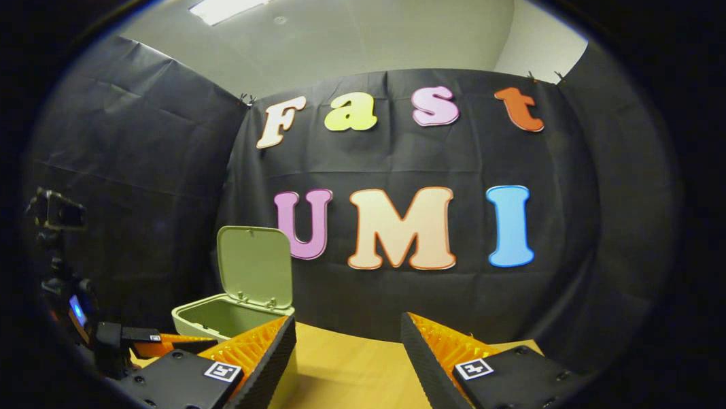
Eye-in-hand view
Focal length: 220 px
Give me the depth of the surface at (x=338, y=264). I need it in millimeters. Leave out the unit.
730
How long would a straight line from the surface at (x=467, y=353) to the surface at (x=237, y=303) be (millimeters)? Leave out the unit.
505
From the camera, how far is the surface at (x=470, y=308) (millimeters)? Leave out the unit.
568
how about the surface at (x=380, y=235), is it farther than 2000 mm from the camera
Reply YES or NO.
NO
